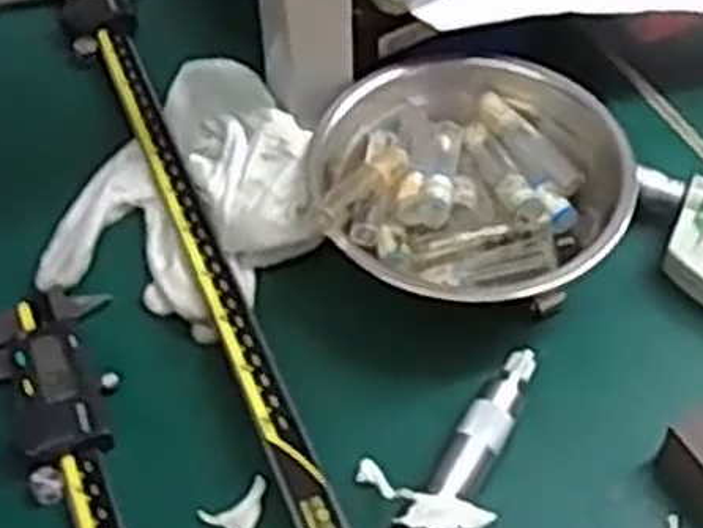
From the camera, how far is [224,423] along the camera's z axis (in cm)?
43.8

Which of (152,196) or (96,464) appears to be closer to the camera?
(96,464)

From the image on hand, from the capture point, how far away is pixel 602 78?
553mm

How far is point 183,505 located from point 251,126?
0.16 metres

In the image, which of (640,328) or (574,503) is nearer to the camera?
(574,503)

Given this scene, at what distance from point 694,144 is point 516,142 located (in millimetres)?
99

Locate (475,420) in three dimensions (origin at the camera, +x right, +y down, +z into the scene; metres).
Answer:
(0.045, 0.057, 0.421)

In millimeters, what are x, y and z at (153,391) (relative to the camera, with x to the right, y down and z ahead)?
(-78, 50, 452)

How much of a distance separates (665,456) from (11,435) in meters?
0.25

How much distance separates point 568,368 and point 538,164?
89 millimetres

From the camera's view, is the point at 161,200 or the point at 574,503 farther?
the point at 161,200

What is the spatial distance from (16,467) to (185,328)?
0.09 metres

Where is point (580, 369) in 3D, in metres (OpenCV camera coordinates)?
(0.091, 0.042, 0.455)

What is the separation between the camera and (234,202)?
0.48 m

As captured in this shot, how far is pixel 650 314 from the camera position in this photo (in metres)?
0.47

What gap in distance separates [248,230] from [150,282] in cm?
4.6

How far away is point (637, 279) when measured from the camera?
0.48m

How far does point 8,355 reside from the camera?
45.5 centimetres

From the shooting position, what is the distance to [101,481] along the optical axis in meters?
0.43

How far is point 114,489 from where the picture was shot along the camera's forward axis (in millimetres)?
424

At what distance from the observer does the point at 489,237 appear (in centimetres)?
46.7
